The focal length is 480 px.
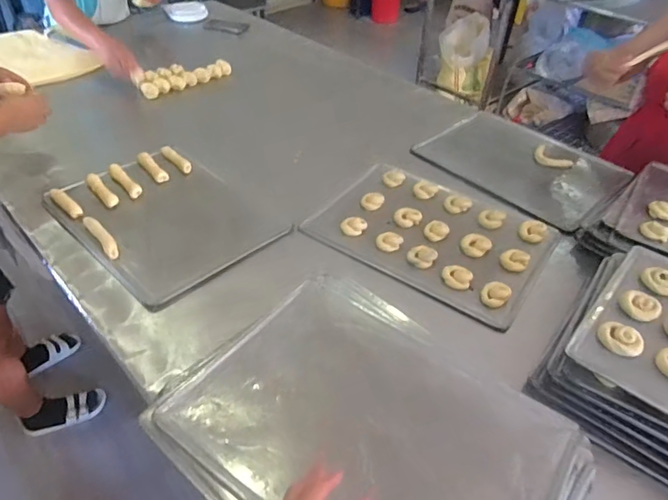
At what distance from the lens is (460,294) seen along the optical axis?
895 millimetres

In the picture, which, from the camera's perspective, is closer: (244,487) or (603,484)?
(244,487)

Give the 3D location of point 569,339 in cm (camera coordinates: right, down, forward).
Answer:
(35.5, 13.6, 73.0)

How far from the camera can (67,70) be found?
1.577 m

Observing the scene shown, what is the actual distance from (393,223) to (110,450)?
3.705 ft

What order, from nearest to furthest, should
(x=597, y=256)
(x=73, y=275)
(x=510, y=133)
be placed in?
(x=73, y=275)
(x=597, y=256)
(x=510, y=133)

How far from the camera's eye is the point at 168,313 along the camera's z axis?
0.853 meters

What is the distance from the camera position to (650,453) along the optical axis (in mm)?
650

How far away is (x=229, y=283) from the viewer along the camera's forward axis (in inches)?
35.63

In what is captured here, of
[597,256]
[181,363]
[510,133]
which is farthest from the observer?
[510,133]

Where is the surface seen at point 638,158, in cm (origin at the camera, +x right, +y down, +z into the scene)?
(85.3, -25.8, 136.0)

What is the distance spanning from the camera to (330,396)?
65.0cm

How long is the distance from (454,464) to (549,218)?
2.380 ft

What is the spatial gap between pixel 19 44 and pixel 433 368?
5.948 feet

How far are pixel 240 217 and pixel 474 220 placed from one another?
1.691ft

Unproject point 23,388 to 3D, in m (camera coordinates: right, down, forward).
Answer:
(-0.867, 0.386, 1.353)

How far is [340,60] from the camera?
163.7cm

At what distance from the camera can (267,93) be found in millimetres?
1543

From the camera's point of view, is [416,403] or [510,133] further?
[510,133]

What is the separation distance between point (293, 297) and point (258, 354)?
0.116 metres

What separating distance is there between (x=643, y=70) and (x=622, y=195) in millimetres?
486

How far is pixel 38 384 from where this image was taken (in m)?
1.735

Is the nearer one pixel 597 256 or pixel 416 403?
pixel 416 403
